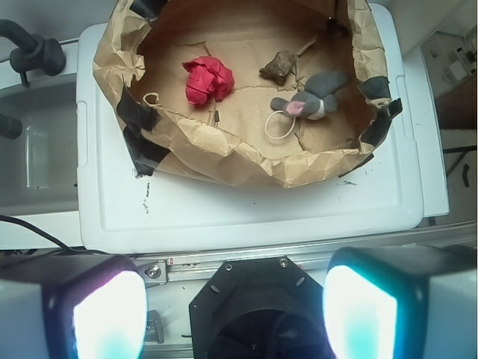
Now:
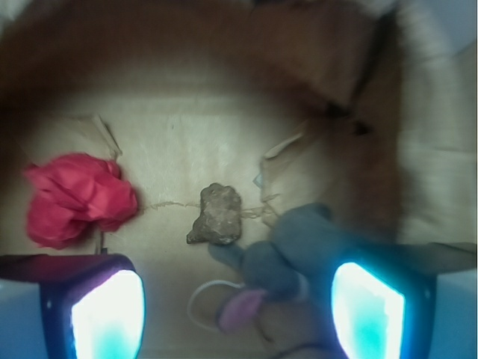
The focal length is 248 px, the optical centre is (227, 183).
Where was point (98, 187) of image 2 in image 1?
[221, 67]
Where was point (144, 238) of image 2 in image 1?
[236, 104]
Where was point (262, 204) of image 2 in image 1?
[297, 82]
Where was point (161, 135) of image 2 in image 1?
[239, 52]
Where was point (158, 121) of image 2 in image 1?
[236, 44]
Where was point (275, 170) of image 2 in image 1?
[302, 63]
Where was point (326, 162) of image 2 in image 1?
[329, 57]
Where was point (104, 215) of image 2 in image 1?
[224, 81]
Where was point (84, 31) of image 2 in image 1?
out of view
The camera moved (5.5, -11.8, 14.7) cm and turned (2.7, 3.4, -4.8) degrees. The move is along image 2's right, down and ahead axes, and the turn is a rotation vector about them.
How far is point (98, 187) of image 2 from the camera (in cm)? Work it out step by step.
In image 1: (221, 67)
Lens distortion: small
Corrected for the turn = (221, 67) rotated by (-2.7, -3.4, 4.8) degrees = (216, 80)
Disparity in x = 216 - 98 = 118 px
Pixels from centre = 216 - 227 = -11 px
Depth = (focal length * move right - pixels from centre * move ahead) / disparity = (248 * 5.5 - (-11) * 14.7) / 118 = (1364 - (-161.7)) / 118 = 1525.7 / 118 = 12.9 cm
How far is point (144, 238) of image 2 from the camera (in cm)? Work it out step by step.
In image 1: (236, 104)
Lens distortion: small
Corrected for the turn = (236, 104) rotated by (-2.7, -3.4, 4.8) degrees = (227, 117)
Disparity in y = 117 - 238 = -121 px
Pixels from centre = 117 - 183 = -66 px
Depth = (focal length * move down - pixels from centre * move ahead) / disparity = (248 * (-11.8) - (-66) * 14.7) / (-121) = (-2926.4 - (-970.2)) / (-121) = -1956.2 / (-121) = 16.2 cm
